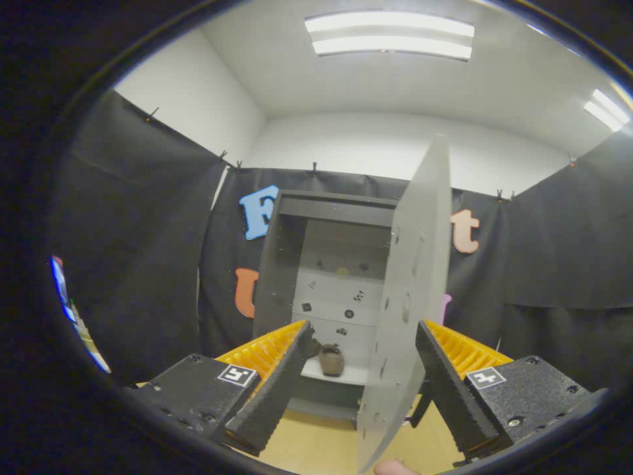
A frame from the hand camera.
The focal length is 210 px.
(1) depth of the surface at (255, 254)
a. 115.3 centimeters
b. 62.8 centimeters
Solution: a
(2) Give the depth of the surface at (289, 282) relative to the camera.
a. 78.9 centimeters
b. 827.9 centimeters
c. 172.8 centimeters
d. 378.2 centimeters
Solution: a
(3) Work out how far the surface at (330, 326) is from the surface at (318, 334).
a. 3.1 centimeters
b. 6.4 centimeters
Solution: b
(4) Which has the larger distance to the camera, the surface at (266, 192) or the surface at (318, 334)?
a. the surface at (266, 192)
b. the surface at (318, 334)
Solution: a
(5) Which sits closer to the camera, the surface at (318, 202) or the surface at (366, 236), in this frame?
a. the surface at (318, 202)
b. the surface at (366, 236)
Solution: a
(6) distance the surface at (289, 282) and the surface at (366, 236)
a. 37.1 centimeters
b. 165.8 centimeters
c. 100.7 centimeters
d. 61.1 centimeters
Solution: a
